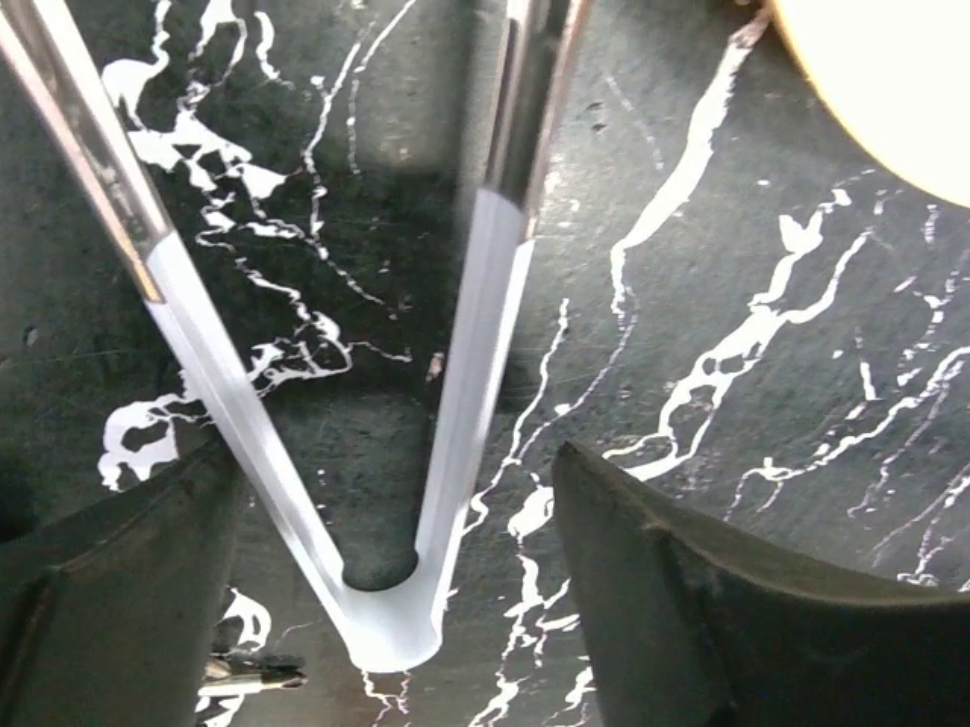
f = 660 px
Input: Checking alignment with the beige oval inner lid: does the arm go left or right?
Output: Relative to my fingers, the beige oval inner lid is on my right.
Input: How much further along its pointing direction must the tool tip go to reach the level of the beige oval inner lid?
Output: The forward offset of the beige oval inner lid from the gripper's fingertips along the approach axis is 0.023m.
